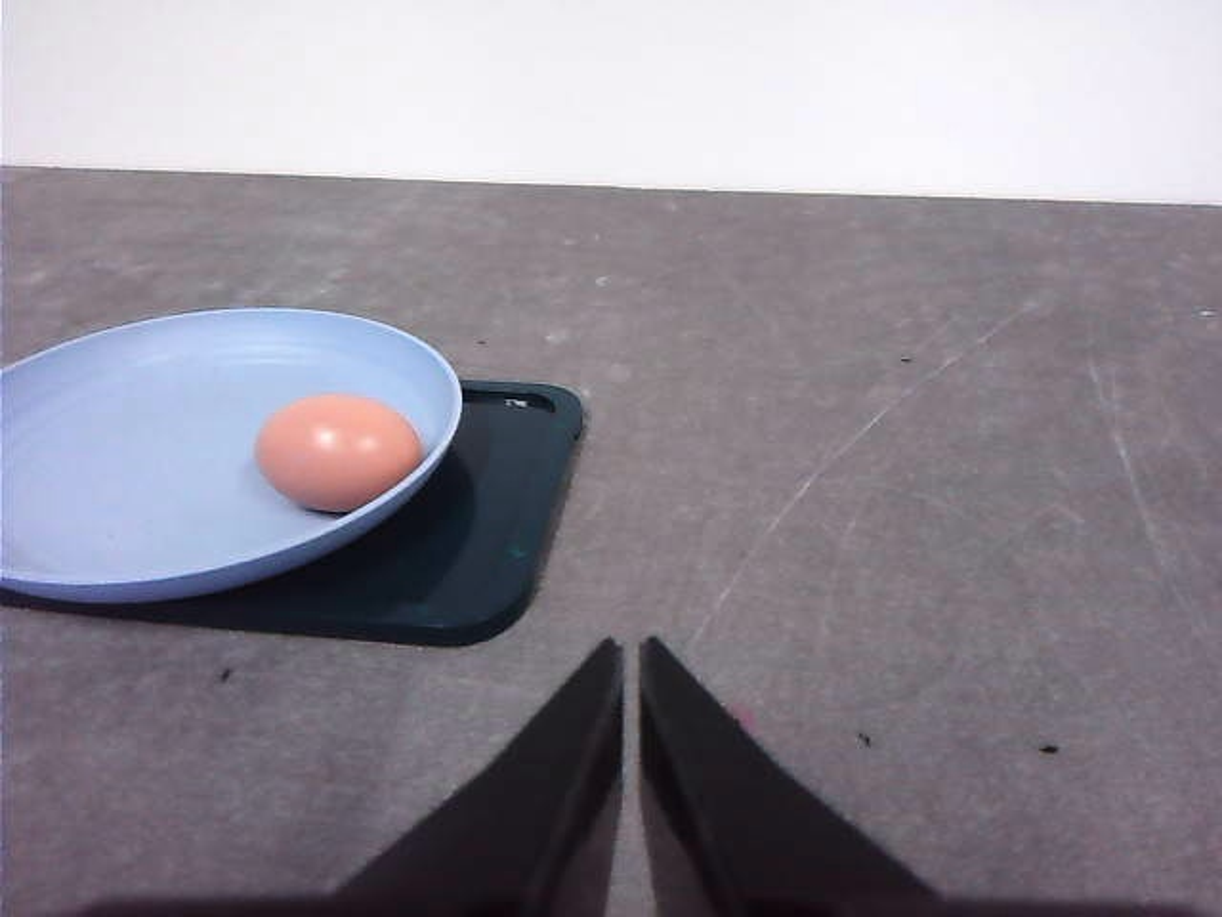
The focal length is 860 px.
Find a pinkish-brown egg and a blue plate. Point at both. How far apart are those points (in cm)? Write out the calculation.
Pinkish-brown egg: pixel (333, 453), depth ≈ 30.3 cm
Blue plate: pixel (138, 495), depth ≈ 33.2 cm
Offset across the image ≈ 8.5 cm
Depth offset = 33.2 − 30.3 = 2.9 cm
Total distance = √(offset across the image² + depth offset²) = √(8.5² + 2.9²) = 9.0 cm
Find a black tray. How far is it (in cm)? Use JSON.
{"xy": [447, 572], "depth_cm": 30.4}
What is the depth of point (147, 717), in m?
0.26
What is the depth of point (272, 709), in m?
0.26
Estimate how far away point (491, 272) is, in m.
0.55
